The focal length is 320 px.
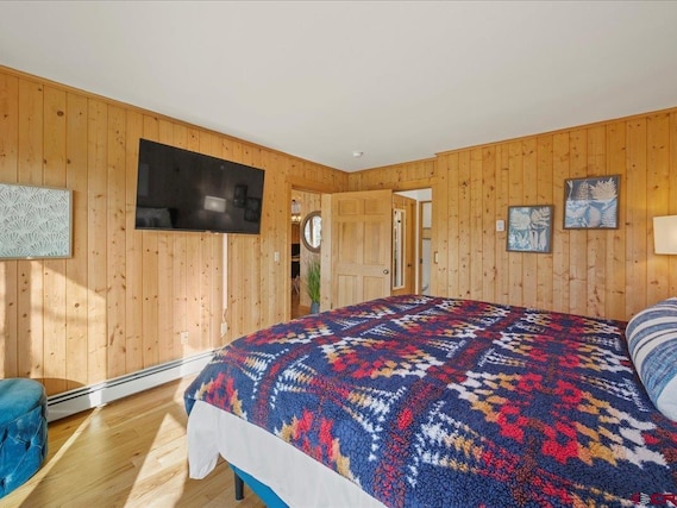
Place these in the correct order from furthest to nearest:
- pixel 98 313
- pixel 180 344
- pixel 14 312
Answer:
pixel 180 344, pixel 98 313, pixel 14 312

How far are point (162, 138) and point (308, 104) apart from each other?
1356mm

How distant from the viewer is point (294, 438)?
3.63 ft

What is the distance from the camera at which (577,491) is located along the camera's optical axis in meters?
0.67

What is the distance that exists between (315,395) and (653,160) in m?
3.42

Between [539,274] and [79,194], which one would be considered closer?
[79,194]

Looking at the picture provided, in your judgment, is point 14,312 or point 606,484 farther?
point 14,312

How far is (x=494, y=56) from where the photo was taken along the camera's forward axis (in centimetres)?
195

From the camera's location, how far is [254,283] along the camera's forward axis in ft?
11.8

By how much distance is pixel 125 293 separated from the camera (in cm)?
256

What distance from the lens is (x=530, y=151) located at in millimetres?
3345

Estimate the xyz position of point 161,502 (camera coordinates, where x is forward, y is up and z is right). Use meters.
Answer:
(1.52, -1.22, -0.87)

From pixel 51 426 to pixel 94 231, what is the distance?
1.39 m

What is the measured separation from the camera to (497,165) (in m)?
3.53

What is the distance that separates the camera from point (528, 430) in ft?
2.71

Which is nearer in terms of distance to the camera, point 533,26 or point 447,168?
point 533,26

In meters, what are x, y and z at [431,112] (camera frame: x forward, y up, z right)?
(2.74, 1.19, 0.77)

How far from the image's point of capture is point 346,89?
232cm

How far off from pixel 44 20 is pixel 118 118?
98 cm

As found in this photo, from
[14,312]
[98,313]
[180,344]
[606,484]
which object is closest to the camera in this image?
[606,484]

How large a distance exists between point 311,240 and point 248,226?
2614 mm

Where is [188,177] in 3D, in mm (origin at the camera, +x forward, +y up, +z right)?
(2772, 675, -1333)

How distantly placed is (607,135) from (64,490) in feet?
15.2
